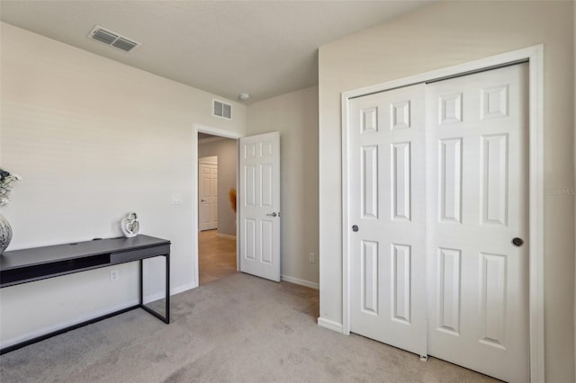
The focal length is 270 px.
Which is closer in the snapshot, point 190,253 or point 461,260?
point 461,260

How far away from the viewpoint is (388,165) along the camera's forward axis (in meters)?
2.13

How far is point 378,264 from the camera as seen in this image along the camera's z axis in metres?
2.20

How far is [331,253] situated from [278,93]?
2.35m

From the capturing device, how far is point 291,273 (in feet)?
12.2

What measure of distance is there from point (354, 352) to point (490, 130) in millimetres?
1875

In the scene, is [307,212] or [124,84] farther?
[307,212]

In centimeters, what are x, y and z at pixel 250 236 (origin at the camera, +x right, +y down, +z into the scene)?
(-56, 66, 397)

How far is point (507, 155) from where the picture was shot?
1732mm

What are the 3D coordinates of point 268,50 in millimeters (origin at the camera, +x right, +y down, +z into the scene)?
(-184, -1336, 2535)

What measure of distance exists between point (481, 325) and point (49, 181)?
11.8ft

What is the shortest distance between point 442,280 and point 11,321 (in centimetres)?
337

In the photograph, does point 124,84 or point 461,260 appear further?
point 124,84

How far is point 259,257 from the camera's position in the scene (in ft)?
12.7

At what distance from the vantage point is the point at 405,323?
208 centimetres

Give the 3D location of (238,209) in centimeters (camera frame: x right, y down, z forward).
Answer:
(-76, 27, 412)

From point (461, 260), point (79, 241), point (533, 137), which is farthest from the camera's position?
point (79, 241)

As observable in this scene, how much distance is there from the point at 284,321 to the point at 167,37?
2.78 meters

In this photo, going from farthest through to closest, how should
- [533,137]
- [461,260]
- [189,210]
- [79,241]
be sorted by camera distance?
[189,210] > [79,241] > [461,260] > [533,137]

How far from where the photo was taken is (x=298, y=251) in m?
3.65

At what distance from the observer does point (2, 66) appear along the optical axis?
2.11 meters

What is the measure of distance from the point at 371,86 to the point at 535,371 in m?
2.18

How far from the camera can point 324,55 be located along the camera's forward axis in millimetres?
2455
